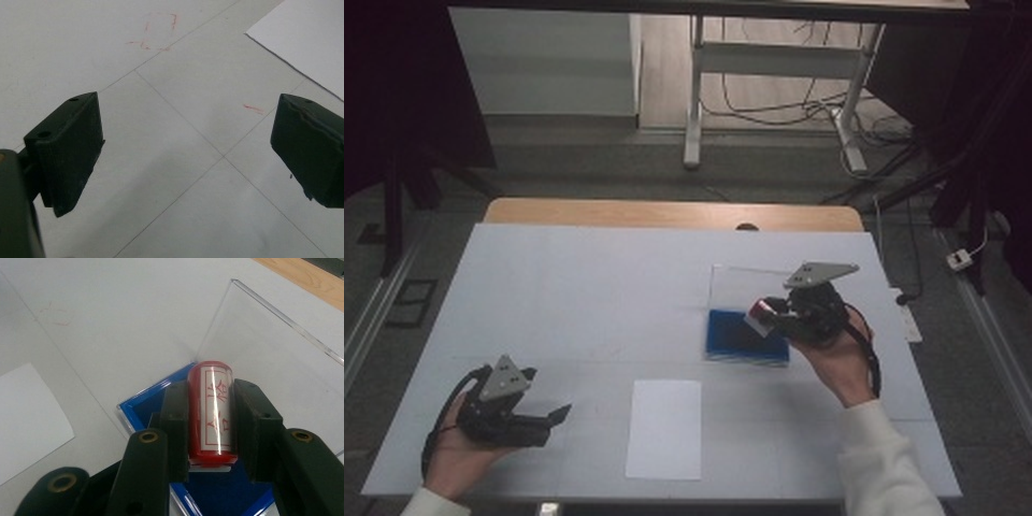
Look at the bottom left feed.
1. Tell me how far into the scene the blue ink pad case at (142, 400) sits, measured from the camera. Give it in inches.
8.1 in.
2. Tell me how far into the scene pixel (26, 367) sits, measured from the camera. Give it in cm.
25.2 cm.
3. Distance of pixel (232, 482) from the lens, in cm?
16.8 cm.
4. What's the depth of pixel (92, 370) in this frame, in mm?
246 mm.
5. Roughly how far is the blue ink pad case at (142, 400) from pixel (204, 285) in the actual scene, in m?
0.197 m.
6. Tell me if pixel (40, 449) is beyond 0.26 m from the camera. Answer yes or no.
No.
